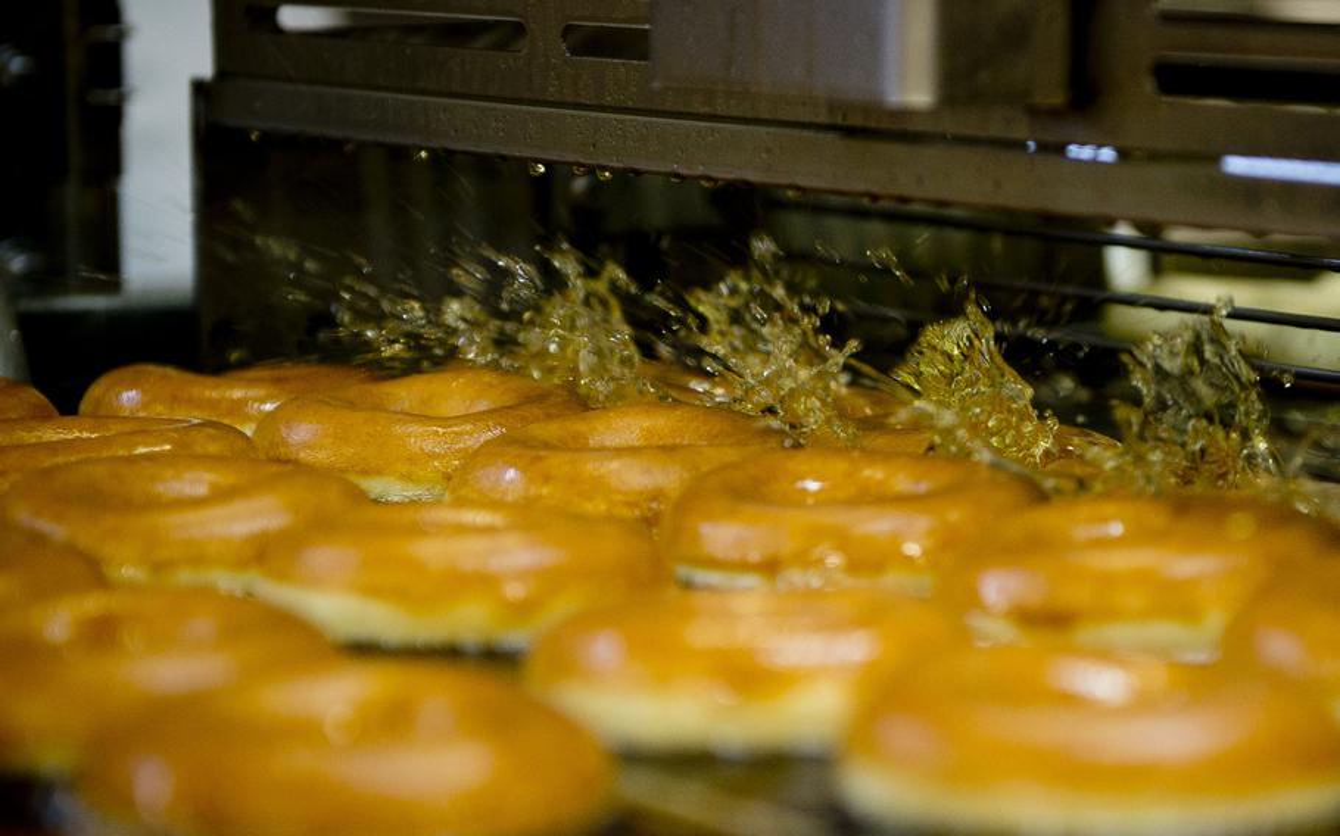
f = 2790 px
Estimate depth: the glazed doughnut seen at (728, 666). 60.2cm.
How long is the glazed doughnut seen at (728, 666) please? 9.2cm.
